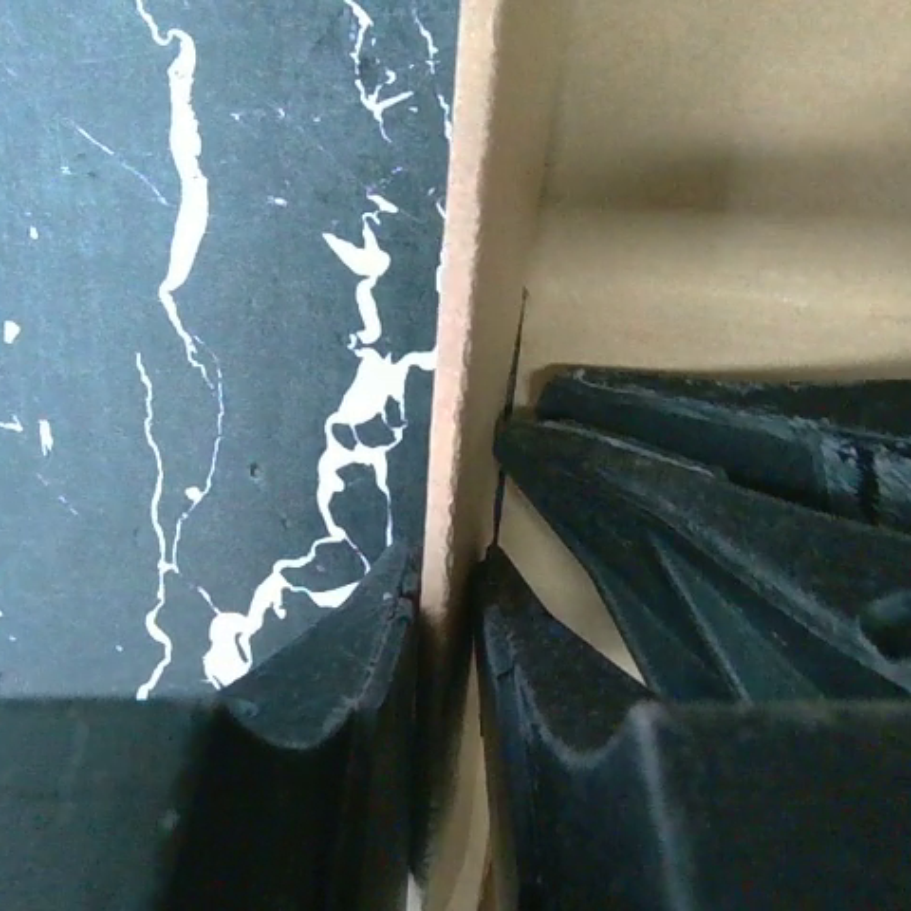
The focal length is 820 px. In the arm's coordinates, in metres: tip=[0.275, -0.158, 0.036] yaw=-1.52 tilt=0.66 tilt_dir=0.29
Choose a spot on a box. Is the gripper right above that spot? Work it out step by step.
Box: pixel (853, 188)
Spot straight below the gripper: (467, 528)
Offset right in the picture ≈ 0.066 m
Offset up in the picture ≈ 0.065 m
Picture right, in the arm's axes = (cos(yaw), sin(yaw)) = (cos(-1.52), sin(-1.52)) = (0.051, -0.999)
Picture up, in the arm's axes = (-sin(yaw), cos(yaw)) = (0.999, 0.051)
Move = offset right * picture right + offset up * picture up = 0.066 * (0.051, -0.999) + 0.065 * (0.999, 0.051) = (0.068, -0.063) m
Target = tip + move = (0.275, -0.158) + (0.068, -0.063) = (0.343, -0.221) m
Distance to move = sqrt(0.068^2 + (-0.063)^2) = 0.093 m
Lined up (within 0.02 m)? 0.093 >= 0.02, so no
